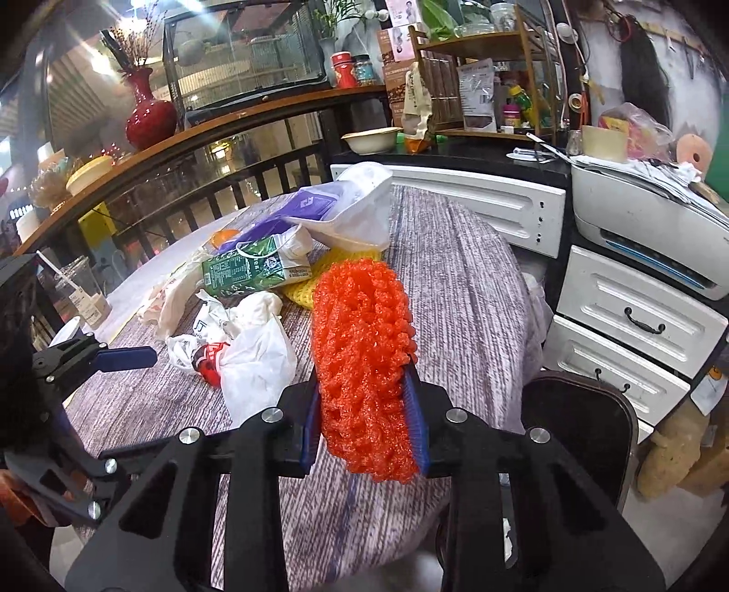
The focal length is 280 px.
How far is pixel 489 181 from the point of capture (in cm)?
50.6

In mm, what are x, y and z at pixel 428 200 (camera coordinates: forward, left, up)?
(440, -104, 158)

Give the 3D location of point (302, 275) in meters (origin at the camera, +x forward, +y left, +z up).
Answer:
(0.249, 0.057, 0.019)

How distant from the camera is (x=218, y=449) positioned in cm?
6.3

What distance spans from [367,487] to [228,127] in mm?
974

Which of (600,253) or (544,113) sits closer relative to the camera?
(600,253)

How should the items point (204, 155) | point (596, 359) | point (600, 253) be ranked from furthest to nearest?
1. point (204, 155)
2. point (596, 359)
3. point (600, 253)

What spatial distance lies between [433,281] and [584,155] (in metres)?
0.41

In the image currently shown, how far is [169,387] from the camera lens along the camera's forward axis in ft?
0.68

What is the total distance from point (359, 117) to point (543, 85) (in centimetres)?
96.1

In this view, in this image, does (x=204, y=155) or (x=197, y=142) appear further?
(x=204, y=155)

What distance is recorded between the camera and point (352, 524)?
0.11 m

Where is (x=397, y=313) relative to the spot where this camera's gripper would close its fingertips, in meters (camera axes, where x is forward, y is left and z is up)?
(-0.015, -0.012, 0.029)

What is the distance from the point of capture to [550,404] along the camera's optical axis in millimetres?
332

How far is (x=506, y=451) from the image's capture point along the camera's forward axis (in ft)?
0.21

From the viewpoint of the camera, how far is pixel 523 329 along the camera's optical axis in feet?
0.63

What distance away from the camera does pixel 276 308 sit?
0.23 metres

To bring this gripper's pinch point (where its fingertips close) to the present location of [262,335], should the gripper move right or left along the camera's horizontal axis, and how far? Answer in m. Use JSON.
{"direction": "left", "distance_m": 0.072}

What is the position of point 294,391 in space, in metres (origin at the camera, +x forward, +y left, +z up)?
(0.093, 0.025, -0.034)

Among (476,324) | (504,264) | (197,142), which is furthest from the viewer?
(197,142)

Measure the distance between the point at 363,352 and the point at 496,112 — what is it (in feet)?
2.60

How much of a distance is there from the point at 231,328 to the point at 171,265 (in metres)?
0.39

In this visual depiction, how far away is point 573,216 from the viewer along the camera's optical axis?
0.41 meters

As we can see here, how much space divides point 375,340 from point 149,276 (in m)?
0.58

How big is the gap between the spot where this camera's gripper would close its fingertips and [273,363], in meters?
0.07

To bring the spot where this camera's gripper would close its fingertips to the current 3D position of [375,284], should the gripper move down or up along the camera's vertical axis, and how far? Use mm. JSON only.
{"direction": "up", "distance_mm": 41}

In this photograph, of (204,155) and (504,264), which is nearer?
(504,264)
